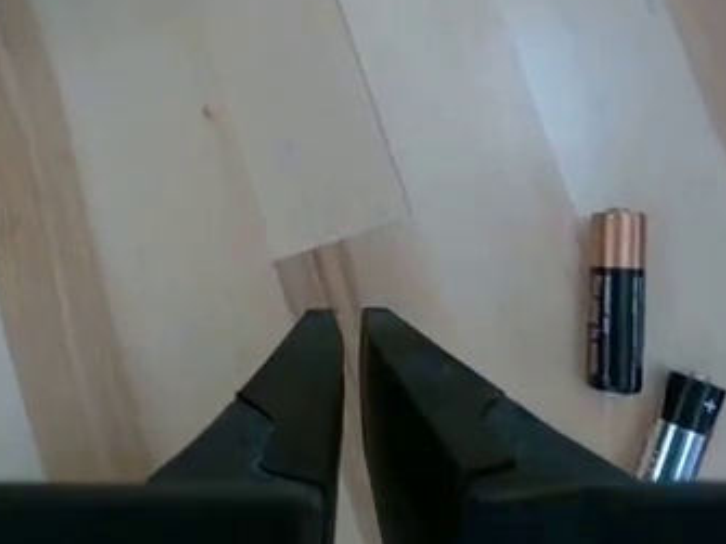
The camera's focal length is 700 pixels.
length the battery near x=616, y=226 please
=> about 49 millimeters
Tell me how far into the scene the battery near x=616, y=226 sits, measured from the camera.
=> about 191 millimeters
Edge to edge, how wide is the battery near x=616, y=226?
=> about 14 millimeters
